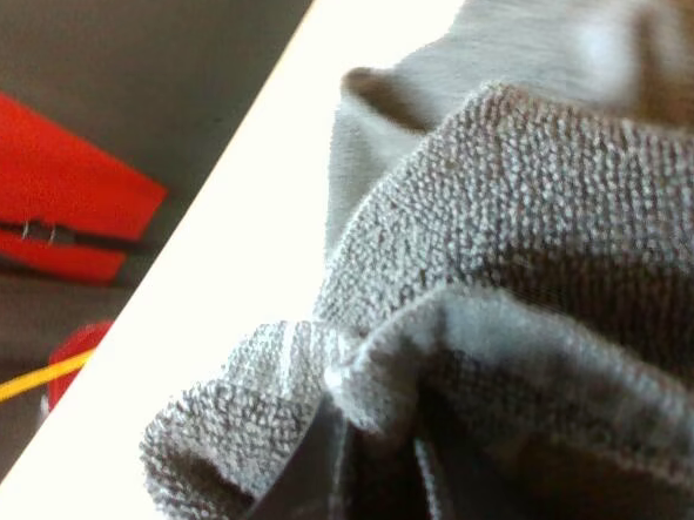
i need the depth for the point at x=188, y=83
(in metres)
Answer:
0.931 metres.
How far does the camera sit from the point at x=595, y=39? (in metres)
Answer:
0.178 metres.
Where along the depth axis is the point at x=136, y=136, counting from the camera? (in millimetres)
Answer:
1016 millimetres.
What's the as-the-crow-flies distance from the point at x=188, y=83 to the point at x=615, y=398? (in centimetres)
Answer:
89.2 centimetres.
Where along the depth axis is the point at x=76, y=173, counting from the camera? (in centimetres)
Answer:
107.8 centimetres.
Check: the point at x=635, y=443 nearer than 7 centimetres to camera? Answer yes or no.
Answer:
No.
